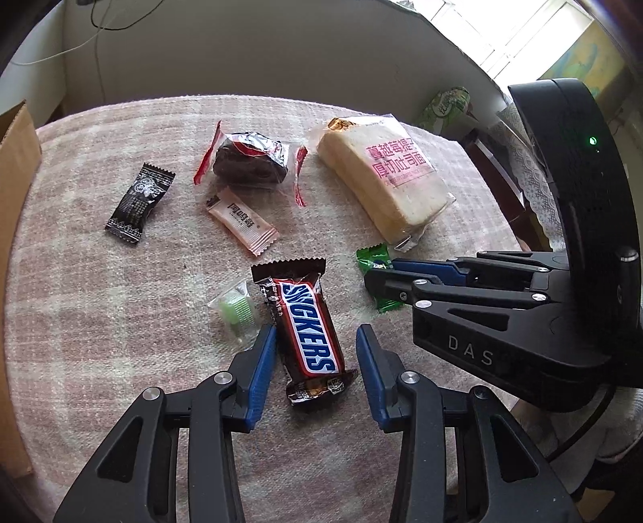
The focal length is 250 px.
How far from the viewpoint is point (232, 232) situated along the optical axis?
0.466 ft

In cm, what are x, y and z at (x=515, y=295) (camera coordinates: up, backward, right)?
(-1.1, -7.4, 7.8)

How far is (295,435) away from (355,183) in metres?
0.17

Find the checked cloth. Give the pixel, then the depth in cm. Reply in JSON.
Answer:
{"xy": [120, 321], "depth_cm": 9.7}

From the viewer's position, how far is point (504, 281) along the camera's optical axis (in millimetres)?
112

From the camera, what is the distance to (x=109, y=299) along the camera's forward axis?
98 mm

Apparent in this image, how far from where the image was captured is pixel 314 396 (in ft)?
0.35

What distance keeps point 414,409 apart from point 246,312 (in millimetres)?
91

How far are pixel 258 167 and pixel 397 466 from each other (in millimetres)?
210

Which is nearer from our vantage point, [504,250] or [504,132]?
[504,250]

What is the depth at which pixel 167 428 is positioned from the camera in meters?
0.06

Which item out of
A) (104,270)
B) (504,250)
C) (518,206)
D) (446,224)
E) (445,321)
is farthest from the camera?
(518,206)

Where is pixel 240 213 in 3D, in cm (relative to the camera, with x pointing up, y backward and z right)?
(3.3, -14.3, -4.6)

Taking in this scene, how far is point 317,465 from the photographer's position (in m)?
0.10

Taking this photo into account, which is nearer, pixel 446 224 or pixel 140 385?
pixel 140 385

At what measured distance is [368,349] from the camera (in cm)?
9.6

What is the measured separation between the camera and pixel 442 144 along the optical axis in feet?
1.10

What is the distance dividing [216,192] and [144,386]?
0.12 meters
